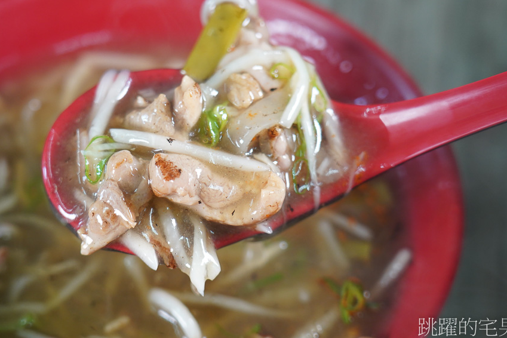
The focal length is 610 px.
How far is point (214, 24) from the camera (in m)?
0.156
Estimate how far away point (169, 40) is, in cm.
20.2
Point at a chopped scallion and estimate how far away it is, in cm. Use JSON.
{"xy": [349, 297], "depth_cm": 16.6}
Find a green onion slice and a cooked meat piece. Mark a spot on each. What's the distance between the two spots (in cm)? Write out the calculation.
Green onion slice: pixel (98, 156), depth ≈ 13.8 cm
Cooked meat piece: pixel (217, 190), depth ≈ 13.2 cm
Offset in the image plane ≈ 2.8 cm
Depth offset = 13.8 - 13.2 = 0.6 cm
Total distance = √(offset in the image plane² + depth offset²) = √(2.8² + 0.6²) = 2.9 cm
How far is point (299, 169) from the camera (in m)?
0.146
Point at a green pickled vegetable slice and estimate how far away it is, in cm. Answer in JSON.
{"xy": [214, 40], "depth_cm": 15.3}
